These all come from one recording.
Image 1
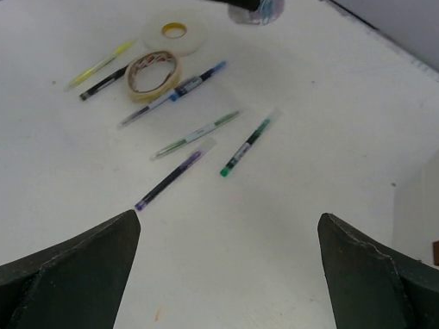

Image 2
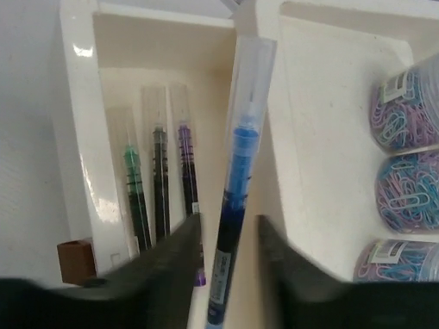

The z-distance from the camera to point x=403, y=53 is 273mm.
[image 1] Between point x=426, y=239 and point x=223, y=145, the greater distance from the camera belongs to point x=223, y=145.
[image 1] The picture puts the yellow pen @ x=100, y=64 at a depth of 567mm.
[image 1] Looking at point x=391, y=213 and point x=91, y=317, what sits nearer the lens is point x=91, y=317.
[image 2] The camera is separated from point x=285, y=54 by 202mm.
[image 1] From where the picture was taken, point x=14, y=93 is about 541mm away.
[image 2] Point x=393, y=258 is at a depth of 196mm.
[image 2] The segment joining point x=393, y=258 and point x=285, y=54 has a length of 140mm.
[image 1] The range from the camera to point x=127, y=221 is 136mm.
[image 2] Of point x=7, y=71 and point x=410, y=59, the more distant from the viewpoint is point x=7, y=71.
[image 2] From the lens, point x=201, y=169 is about 245mm away.
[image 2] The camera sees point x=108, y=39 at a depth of 186mm.
